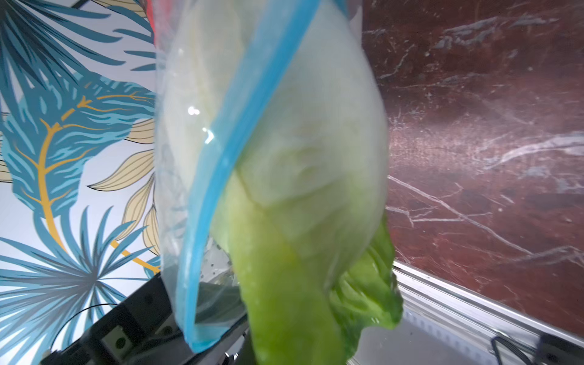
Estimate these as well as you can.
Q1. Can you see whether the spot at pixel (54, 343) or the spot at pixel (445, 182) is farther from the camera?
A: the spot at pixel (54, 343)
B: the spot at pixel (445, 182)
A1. A

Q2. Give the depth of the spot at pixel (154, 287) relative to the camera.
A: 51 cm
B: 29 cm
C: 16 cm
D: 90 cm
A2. C

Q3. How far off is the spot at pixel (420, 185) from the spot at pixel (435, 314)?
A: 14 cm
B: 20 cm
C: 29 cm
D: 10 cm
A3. B

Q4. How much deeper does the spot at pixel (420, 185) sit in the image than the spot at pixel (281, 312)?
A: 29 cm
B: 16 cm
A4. B

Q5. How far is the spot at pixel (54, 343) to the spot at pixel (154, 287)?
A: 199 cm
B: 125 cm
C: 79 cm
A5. C

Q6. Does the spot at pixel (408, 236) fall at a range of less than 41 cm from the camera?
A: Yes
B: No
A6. A

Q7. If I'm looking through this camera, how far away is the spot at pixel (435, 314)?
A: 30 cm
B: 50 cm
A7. A

